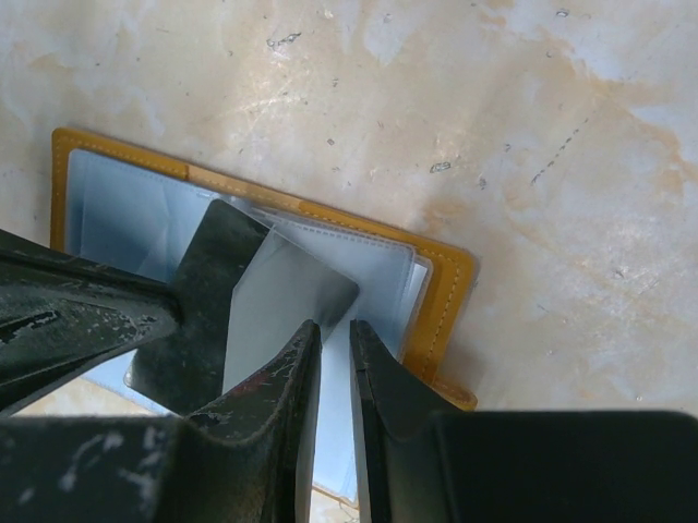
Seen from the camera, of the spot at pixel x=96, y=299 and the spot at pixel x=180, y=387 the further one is the spot at pixel x=180, y=387.
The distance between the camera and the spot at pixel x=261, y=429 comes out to 6 cm.
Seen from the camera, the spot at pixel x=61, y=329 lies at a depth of 15 cm.
